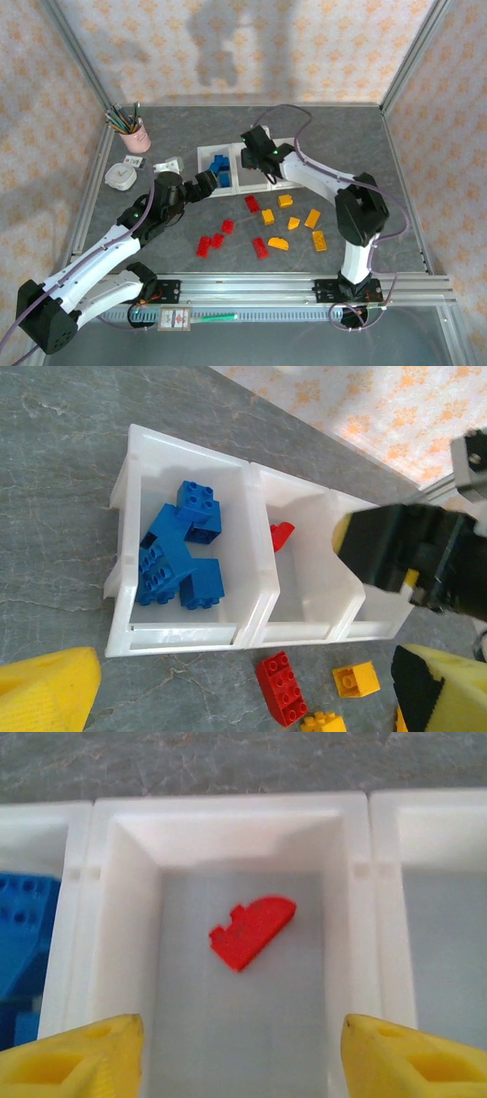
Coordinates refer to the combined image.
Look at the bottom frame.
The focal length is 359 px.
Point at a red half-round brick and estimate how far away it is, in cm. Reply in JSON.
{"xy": [254, 930], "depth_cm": 18.5}
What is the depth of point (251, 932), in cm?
18.5
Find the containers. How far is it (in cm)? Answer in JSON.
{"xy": [362, 872], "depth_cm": 14.1}
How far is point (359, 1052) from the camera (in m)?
0.082
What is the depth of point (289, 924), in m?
0.215
